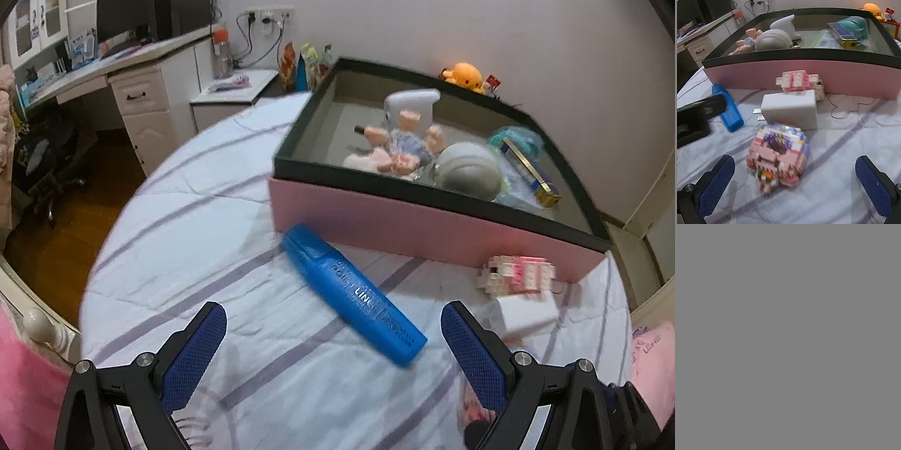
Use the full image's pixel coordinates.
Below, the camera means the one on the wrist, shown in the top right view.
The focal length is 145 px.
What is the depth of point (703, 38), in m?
0.804
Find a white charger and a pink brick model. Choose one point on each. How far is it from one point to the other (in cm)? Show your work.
White charger: pixel (790, 108), depth ≈ 12.3 cm
Pink brick model: pixel (778, 157), depth ≈ 11.1 cm
Offset in the image plane ≈ 3.9 cm
Depth offset = 12.3 - 11.1 = 1.2 cm
Distance = √(offset in the image plane² + depth offset²) = √(3.9² + 1.2²) = 4.1 cm
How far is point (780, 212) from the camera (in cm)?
9.8
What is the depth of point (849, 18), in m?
0.205
